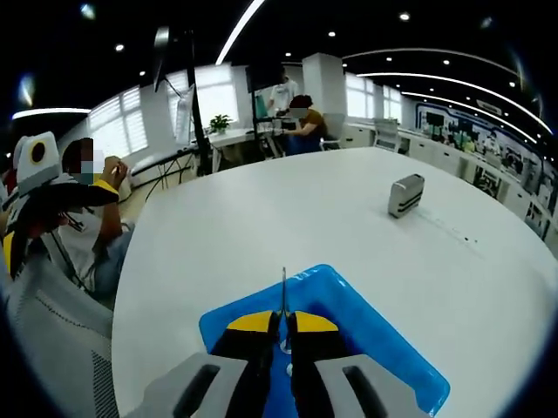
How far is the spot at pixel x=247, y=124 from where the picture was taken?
It's roughly 355.6 centimeters from the lens.
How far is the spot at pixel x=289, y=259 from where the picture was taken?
It's roughly 24.2 centimeters from the lens.
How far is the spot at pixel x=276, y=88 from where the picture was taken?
It's roughly 204.6 centimeters from the lens.
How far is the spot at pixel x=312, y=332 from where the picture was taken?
It's roughly 7.6 centimeters from the lens.
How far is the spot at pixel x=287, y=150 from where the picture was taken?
It's roughly 191.3 centimeters from the lens.
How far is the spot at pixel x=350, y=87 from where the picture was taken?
It's roughly 368.4 centimeters from the lens.
